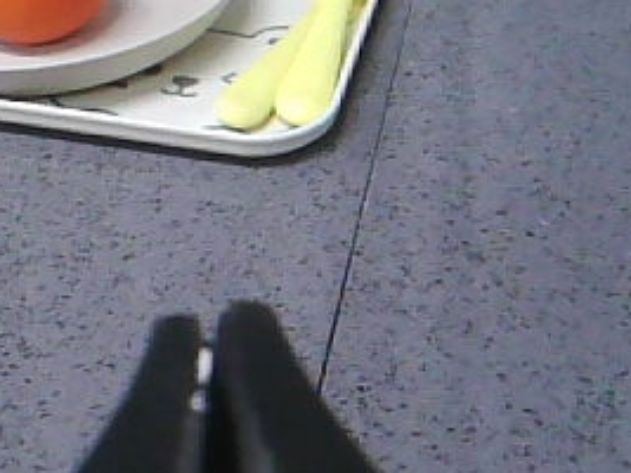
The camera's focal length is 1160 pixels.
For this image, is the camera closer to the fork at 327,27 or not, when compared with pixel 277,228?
No.
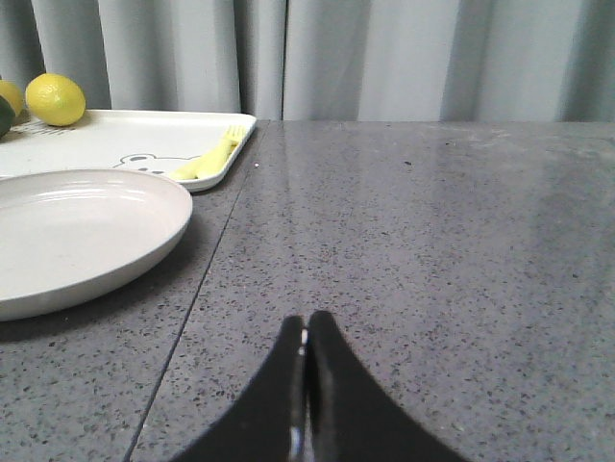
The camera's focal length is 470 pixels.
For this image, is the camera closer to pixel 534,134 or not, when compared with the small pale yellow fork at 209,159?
No.
